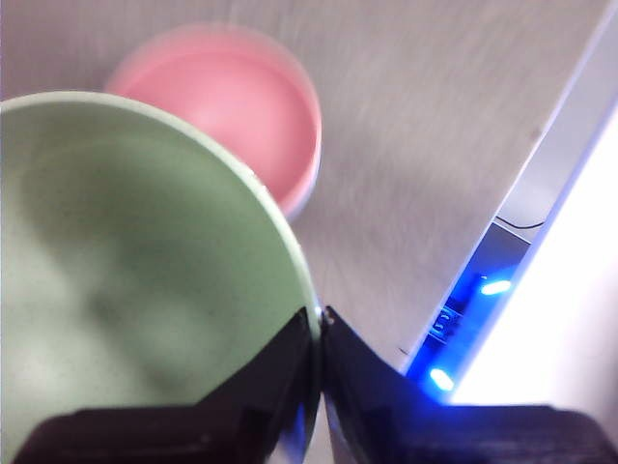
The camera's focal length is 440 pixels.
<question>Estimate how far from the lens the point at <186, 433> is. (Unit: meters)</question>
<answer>About 0.054 meters.</answer>
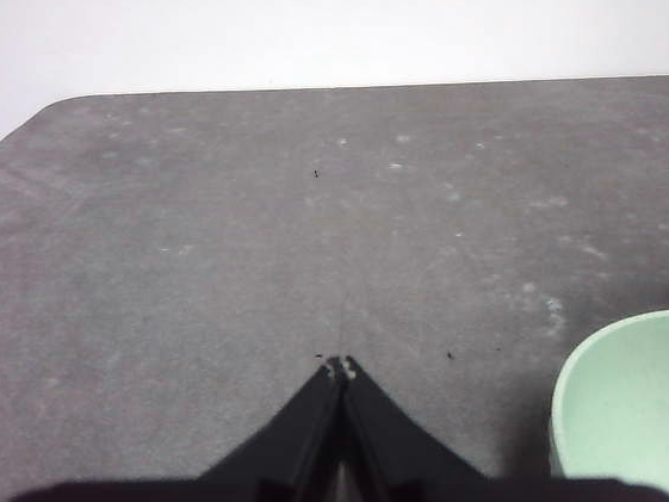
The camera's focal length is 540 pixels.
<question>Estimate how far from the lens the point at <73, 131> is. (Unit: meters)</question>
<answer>About 0.641 meters.</answer>
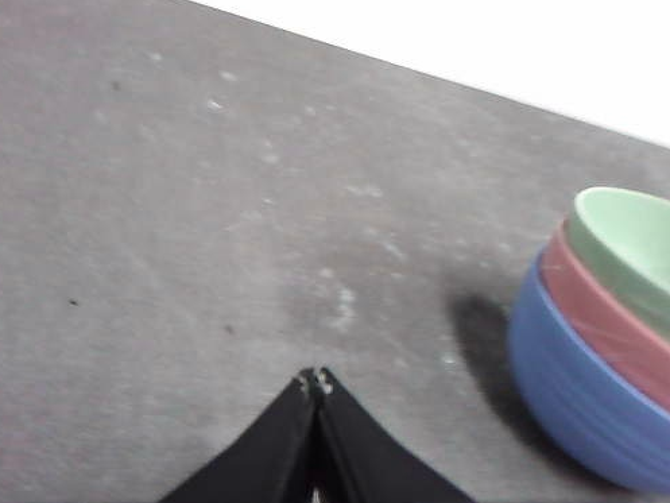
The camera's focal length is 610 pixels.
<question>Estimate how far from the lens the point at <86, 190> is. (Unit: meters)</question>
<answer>About 0.357 meters.</answer>
